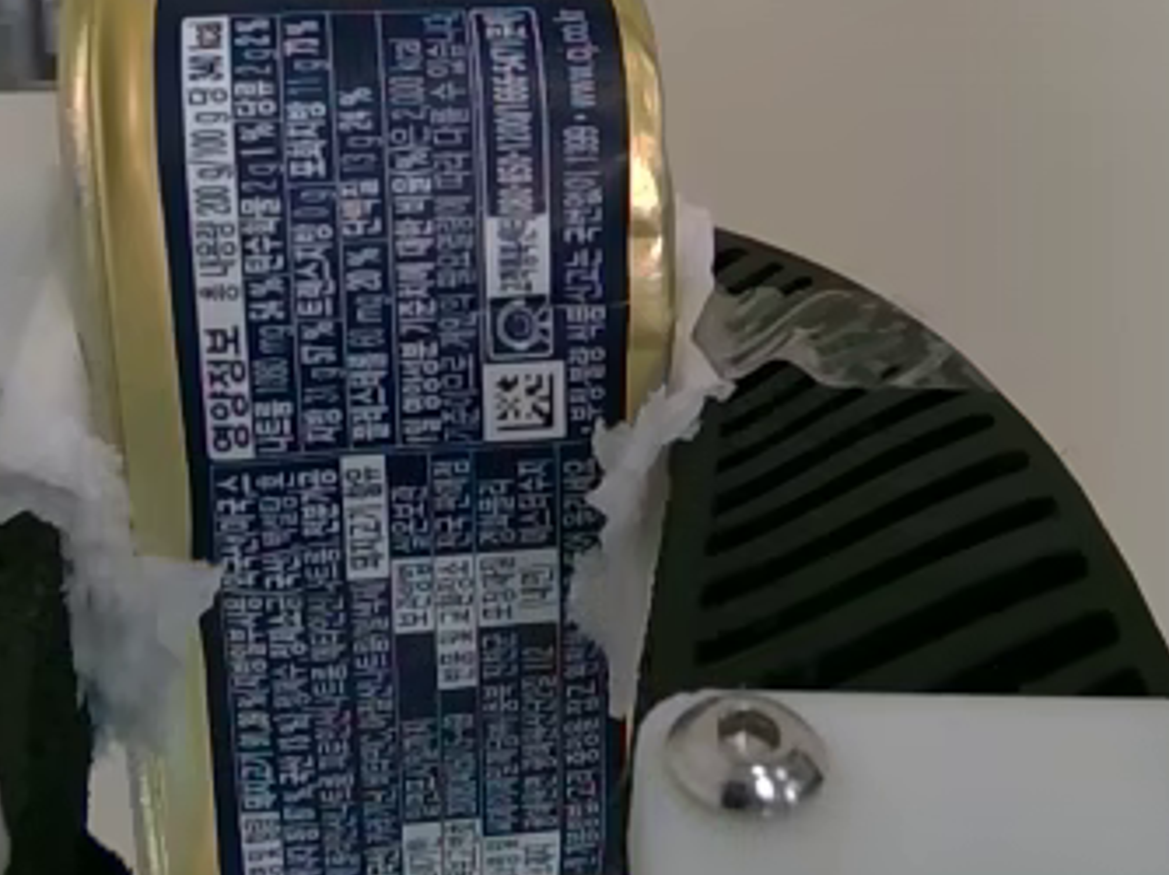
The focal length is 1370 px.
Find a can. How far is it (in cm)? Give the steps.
Pixel: (372, 197)
Edges: (122, 455), (638, 408)
Apparent size = √((638 − 122)² + (455 − 408)²) = 518 px
True size ≈ 4.1 cm
Distance = focal length × true size ÷ apparent size = 1370 × 4.1 ÷ 518 = 10.8 cm
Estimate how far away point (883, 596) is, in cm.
8.7
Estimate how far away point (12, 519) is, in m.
0.096
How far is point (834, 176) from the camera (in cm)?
21.7
